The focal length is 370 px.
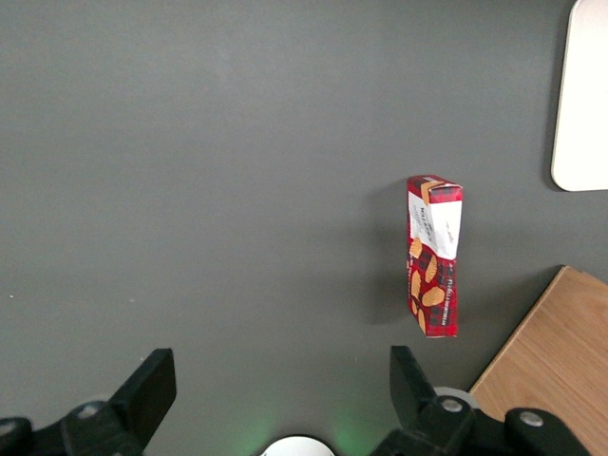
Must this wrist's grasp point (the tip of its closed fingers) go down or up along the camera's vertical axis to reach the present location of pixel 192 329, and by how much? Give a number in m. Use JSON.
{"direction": "down", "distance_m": 0.111}

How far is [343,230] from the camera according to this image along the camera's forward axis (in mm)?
572

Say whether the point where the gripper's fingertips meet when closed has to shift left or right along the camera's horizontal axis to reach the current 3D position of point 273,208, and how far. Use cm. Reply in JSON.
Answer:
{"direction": "left", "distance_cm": 3.9}

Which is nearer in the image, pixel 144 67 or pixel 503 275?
pixel 144 67

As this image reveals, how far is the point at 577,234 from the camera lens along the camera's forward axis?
566mm

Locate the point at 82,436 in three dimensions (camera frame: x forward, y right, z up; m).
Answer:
(0.091, -0.056, -0.051)

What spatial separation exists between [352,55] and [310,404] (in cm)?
57.6

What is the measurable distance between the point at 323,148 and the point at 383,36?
0.169m

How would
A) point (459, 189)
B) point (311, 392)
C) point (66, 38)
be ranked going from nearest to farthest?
1. point (459, 189)
2. point (66, 38)
3. point (311, 392)

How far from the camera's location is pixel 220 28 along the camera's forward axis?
49.8 centimetres

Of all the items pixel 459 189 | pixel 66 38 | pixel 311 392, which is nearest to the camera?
pixel 459 189

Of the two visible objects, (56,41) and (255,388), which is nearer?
(56,41)

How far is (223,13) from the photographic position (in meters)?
0.494

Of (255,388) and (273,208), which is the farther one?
(255,388)

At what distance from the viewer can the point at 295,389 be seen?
652 millimetres

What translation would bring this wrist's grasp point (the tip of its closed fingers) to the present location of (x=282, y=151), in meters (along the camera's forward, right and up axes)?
(0.378, -0.023, 0.172)

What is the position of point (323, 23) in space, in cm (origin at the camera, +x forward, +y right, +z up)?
(49.4, 2.3, 28.3)

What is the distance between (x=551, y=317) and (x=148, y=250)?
2.069 feet

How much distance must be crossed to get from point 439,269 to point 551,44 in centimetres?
34.1

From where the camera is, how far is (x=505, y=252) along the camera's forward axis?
1.889ft

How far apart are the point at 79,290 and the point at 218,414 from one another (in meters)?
0.328

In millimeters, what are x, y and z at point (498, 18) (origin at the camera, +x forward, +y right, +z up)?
(488, 255, 286)

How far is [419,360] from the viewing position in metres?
0.631

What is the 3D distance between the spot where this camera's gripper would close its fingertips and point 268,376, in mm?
526

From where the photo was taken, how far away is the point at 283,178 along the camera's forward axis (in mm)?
552

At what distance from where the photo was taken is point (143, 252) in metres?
0.589

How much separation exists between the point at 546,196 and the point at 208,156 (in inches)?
20.09
